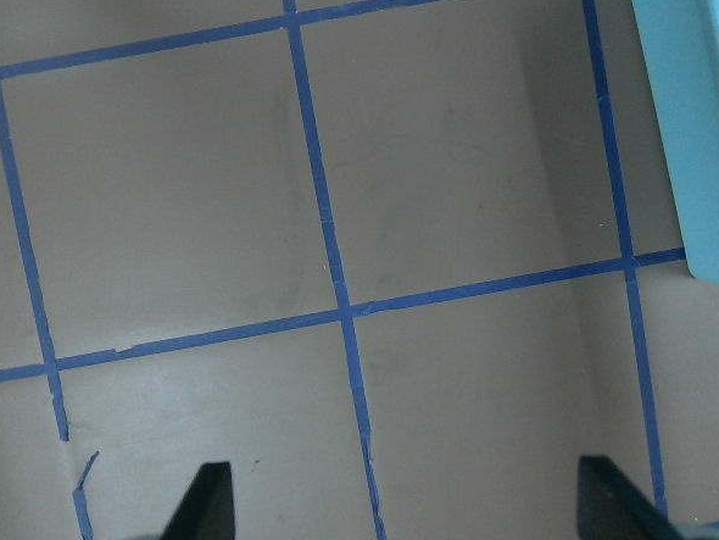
### From the viewpoint of this shot, is the spot at (407, 530) under 20cm away? True or false?
False.

### Given 70cm, is the spot at (39, 296) nearer the camera than that? True or false?
True.

### Tell me the distance between the camera and the spot at (636, 452).
Roughly 48.4cm from the viewpoint.

### Can you measure the spot at (39, 296) to the spot at (636, 452)?
Just about 51.7cm.

